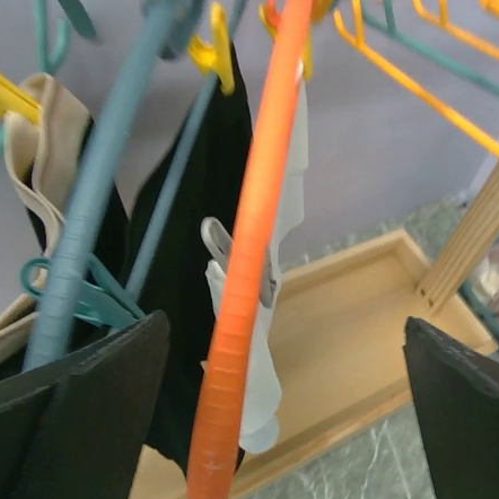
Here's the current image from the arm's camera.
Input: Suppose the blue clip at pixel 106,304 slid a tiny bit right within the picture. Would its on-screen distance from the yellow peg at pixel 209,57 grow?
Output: no
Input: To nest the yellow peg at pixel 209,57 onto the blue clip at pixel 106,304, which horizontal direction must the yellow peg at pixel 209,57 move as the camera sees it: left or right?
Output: left
